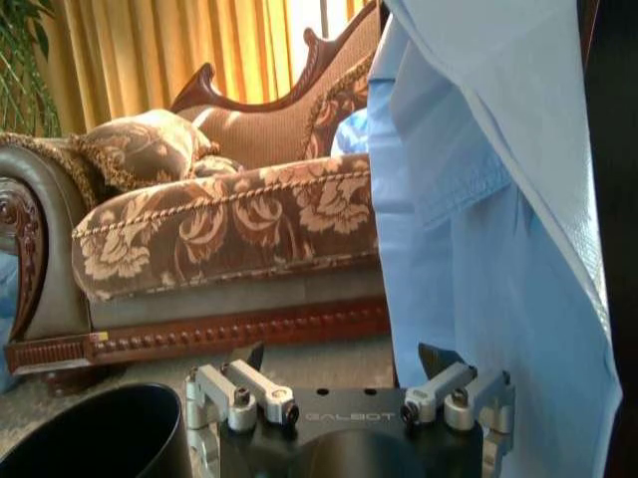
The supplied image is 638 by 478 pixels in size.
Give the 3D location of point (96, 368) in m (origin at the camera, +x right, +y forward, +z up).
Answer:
(-0.744, 1.061, -0.307)

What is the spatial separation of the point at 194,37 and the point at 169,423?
7.863 ft

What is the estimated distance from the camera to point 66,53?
2.309m

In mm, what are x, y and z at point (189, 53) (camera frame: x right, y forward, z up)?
(-976, 2390, 1070)

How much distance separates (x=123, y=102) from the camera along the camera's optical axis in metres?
2.450

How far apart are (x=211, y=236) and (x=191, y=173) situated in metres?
0.521

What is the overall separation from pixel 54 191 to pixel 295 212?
708 millimetres

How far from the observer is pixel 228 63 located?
7.843 ft

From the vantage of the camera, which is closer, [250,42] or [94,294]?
[94,294]

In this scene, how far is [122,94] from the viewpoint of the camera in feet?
7.991

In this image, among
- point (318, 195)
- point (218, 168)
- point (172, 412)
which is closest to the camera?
point (172, 412)

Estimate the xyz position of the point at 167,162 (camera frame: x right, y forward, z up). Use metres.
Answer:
(-0.527, 1.108, 0.212)

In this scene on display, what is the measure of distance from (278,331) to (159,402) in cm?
48.3

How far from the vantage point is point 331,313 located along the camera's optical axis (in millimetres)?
976

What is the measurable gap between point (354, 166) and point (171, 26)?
2.157m

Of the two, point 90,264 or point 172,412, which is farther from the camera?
point 90,264

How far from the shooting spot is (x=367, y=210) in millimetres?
855

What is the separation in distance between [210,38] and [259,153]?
3.716 feet

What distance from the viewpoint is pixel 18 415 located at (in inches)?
38.84

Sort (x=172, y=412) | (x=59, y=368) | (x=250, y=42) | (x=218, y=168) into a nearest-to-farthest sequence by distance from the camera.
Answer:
(x=172, y=412), (x=59, y=368), (x=218, y=168), (x=250, y=42)

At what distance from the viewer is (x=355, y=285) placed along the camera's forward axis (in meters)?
0.972

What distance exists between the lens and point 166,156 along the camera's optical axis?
3.641ft

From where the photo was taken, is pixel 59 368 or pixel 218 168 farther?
pixel 218 168
